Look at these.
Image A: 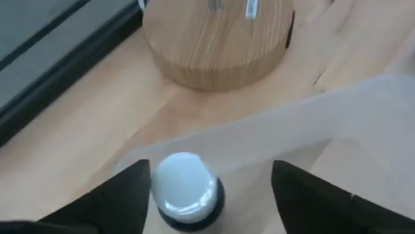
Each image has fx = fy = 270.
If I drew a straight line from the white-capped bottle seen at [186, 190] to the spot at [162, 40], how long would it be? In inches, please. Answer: 6.8 inches
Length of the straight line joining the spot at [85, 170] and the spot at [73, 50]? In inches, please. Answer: 5.0 inches
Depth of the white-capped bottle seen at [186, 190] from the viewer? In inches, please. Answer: 4.1 inches
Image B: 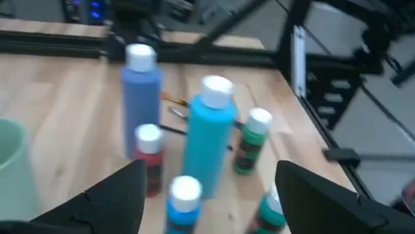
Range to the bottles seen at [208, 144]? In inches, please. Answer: 11.0 inches
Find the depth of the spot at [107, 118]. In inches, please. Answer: 17.4 inches
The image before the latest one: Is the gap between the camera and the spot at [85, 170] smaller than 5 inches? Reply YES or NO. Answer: NO
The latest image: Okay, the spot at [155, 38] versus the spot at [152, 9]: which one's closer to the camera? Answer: the spot at [152, 9]
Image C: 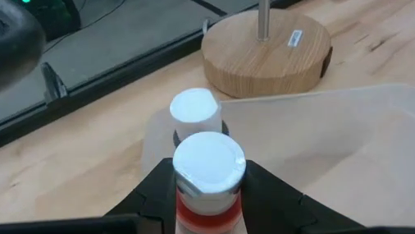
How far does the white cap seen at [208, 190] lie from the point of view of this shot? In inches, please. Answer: 3.7 inches
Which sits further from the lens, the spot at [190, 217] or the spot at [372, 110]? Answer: the spot at [372, 110]
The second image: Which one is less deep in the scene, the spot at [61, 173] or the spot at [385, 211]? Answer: the spot at [385, 211]
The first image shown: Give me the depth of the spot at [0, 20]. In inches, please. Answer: 67.6 inches
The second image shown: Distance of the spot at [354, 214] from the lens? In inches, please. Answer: 2.6 inches
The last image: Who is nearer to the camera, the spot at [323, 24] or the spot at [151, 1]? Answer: the spot at [323, 24]
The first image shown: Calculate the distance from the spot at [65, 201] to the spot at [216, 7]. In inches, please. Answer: 8.4 inches
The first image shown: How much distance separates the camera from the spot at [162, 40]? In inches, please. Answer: 9.5 inches
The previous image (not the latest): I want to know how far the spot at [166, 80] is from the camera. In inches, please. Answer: 21.9 inches
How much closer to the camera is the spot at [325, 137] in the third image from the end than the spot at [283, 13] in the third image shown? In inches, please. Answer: 4.7 inches
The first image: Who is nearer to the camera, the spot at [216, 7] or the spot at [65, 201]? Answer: the spot at [65, 201]
